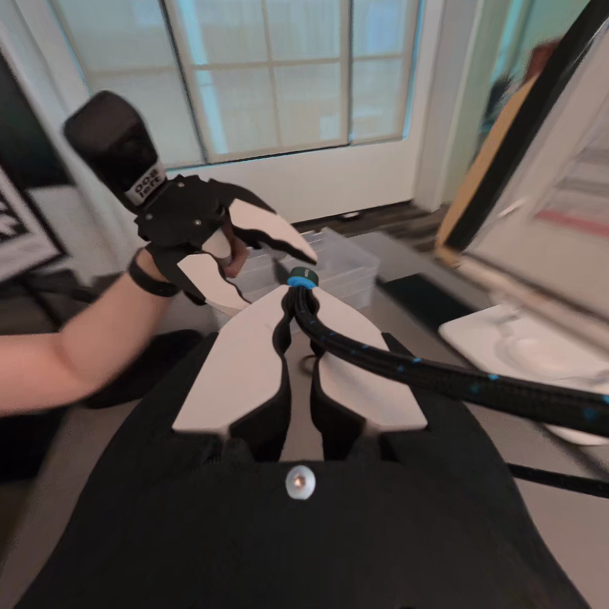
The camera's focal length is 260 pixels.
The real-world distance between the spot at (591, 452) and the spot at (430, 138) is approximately 11.4 ft.
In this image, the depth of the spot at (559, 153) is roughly 0.9 ft.
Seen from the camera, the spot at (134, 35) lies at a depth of 6.2 ft.
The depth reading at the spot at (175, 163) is 7.8 ft.
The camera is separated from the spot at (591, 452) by 0.9 ft.
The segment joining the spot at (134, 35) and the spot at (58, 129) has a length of 2.9 ft.
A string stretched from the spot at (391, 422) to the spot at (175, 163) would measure 9.6 ft.
